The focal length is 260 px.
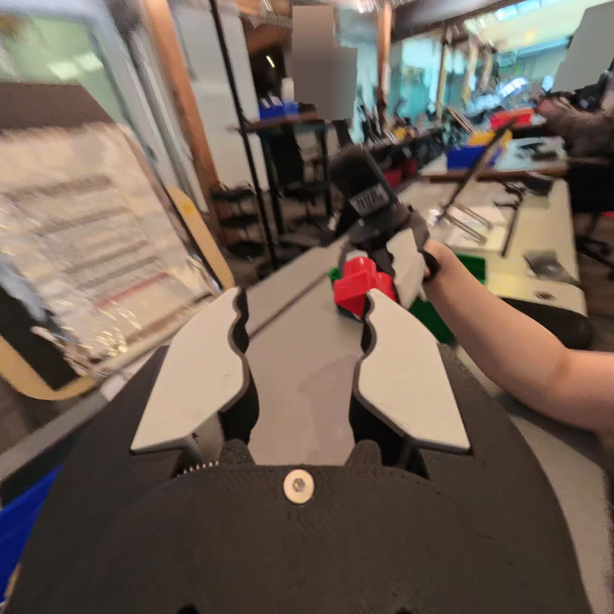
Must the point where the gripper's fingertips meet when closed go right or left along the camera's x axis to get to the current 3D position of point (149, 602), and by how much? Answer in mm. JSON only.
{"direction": "left", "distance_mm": 22}

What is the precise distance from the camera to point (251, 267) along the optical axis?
8.603ft

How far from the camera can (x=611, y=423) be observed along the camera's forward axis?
301 mm

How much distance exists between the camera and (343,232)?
4.302 feet

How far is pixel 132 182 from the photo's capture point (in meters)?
0.410

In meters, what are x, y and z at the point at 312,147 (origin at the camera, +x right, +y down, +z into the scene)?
(0.093, -2.514, 4.054)

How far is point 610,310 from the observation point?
1.476 m

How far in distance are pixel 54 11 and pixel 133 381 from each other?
14.783ft

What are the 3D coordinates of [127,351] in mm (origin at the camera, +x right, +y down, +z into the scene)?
(-271, 67, 389)

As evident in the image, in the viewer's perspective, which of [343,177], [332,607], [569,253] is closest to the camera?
[332,607]

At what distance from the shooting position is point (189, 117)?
2497 millimetres

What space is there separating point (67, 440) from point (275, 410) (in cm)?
35.8

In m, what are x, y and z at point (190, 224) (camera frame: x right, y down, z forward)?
(-0.217, -0.153, 0.479)

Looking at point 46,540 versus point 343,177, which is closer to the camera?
point 46,540

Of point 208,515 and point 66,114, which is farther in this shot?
point 66,114

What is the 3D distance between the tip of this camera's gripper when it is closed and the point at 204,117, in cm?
573.7

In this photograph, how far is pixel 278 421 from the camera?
16.48 inches

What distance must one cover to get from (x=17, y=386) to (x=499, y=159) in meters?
2.450

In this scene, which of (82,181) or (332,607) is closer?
(332,607)

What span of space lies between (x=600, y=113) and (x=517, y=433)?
2.173 metres

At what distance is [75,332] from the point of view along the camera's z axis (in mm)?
357

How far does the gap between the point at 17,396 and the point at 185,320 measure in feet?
6.493

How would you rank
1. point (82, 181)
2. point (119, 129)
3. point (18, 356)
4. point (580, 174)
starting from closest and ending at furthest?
1. point (18, 356)
2. point (82, 181)
3. point (119, 129)
4. point (580, 174)

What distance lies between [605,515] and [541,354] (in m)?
0.175

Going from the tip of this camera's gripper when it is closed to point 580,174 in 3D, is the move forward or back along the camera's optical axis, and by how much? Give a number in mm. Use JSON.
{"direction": "forward", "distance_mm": 1273}

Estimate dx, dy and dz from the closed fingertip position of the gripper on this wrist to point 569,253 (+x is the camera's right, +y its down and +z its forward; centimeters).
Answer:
(79.8, -15.5, 64.0)

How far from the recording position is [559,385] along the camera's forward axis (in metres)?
0.329
